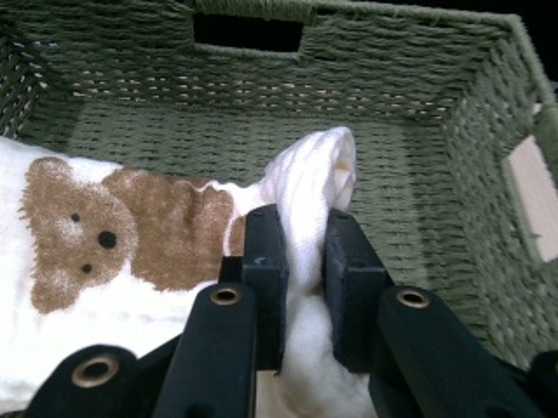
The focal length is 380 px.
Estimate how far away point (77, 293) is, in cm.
8.4
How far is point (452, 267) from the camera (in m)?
0.290
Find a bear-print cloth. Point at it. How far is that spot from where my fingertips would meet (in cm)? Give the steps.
Where the fingertips would meet: pixel (289, 231), depth ≈ 11.2 cm
Bear-print cloth: pixel (150, 220), depth ≈ 8.8 cm
Forward = object depth - fingertip depth = 8.8 - 11.2 = -2.4 cm
Right of the fingertips ≈ -3.4 cm
Down from the fingertips ≈ -0.4 cm
Distance = sqrt(forward^2 + right^2 + down^2) = sqrt((-2.4)^2 + (-3.4)^2 + (-0.4)^2) = 4.2 cm
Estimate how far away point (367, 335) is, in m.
0.075
